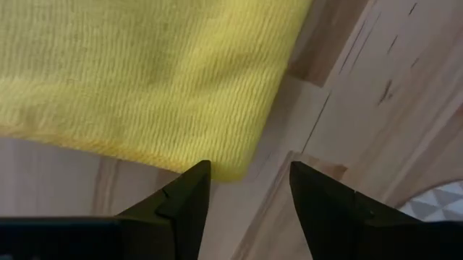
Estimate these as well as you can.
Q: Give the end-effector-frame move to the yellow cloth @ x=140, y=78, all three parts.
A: Move the gripper 5.3 centimetres to the left, 4.2 centimetres up and 1.5 centimetres forward.
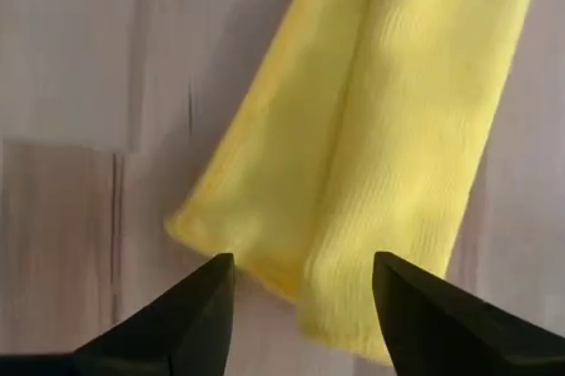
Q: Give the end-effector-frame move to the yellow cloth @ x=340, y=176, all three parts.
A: Move the gripper 1.4 centimetres to the right, 1.5 centimetres up and 3.8 centimetres forward.
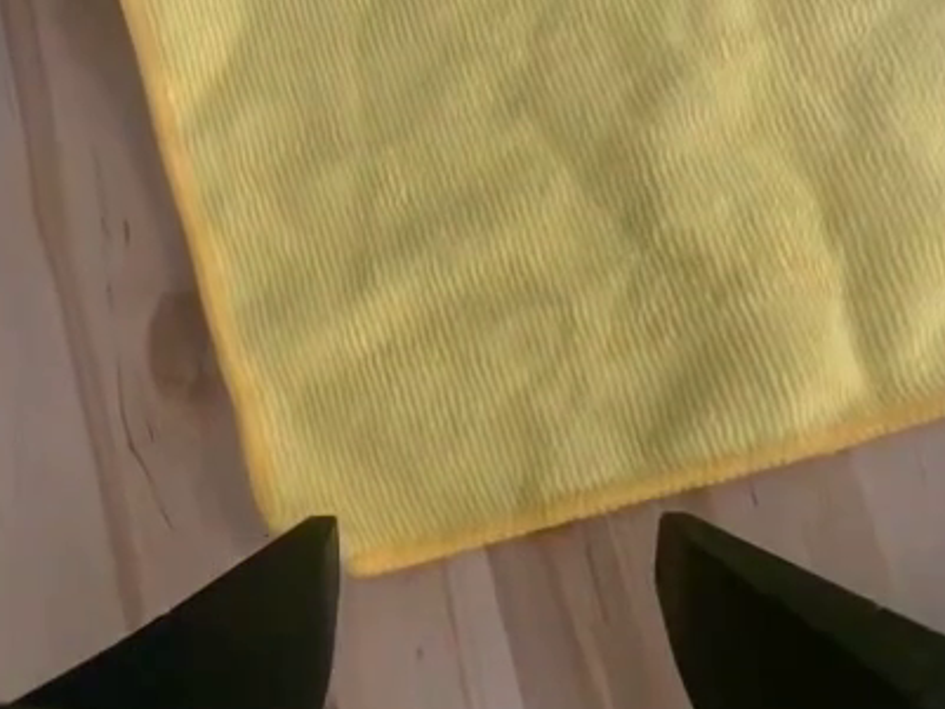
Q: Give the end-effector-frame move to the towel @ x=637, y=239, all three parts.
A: Move the gripper 4.0 centimetres to the right, 3.1 centimetres up and 9.7 centimetres forward.
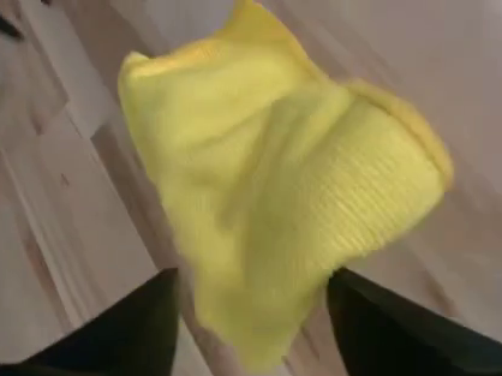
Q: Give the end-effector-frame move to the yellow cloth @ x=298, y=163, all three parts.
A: Move the gripper 1.3 centimetres to the right, 3.0 centimetres up and 2.0 centimetres forward.
